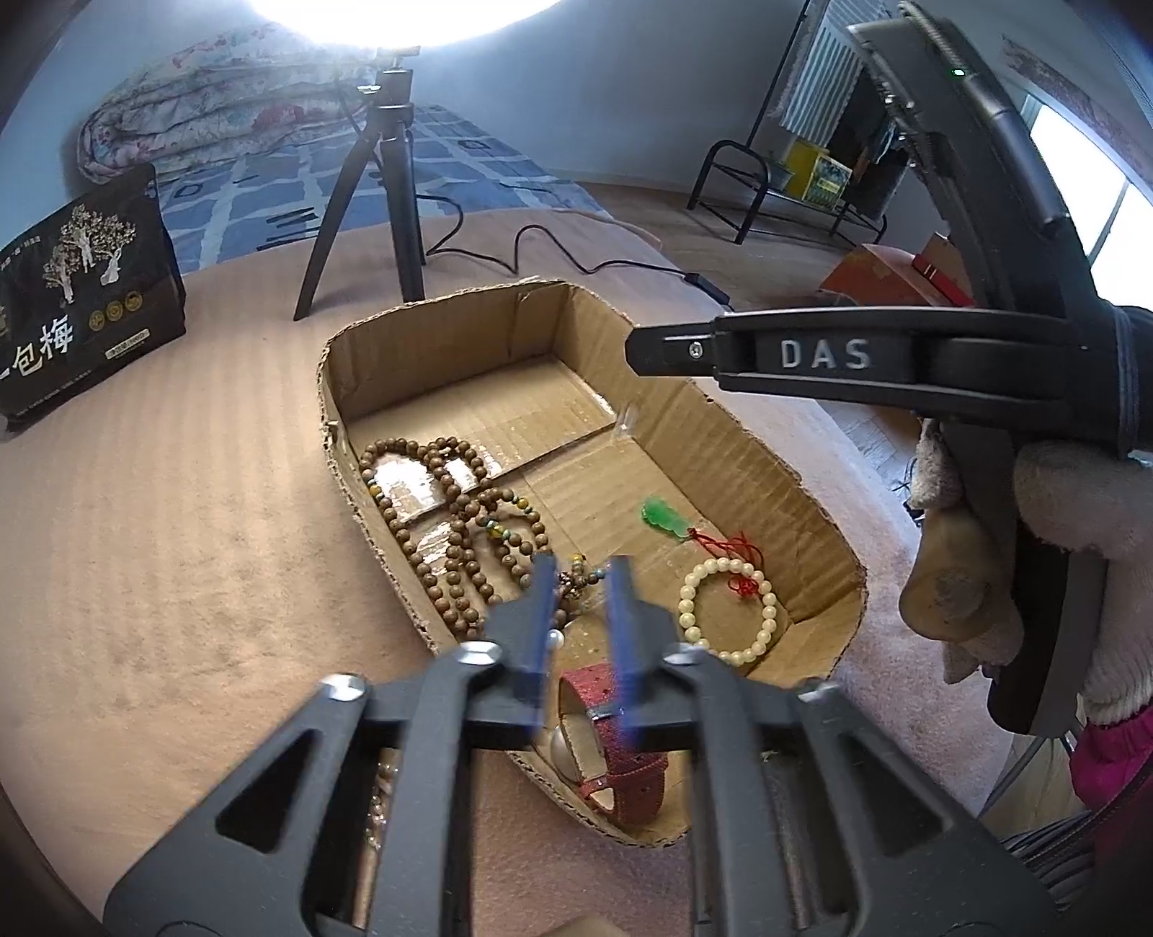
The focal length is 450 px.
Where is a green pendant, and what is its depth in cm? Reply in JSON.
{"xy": [666, 516], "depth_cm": 24.4}
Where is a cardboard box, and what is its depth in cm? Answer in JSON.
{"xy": [446, 336], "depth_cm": 24.8}
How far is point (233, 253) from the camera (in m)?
0.349
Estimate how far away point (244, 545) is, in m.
0.180
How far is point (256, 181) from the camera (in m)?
0.486
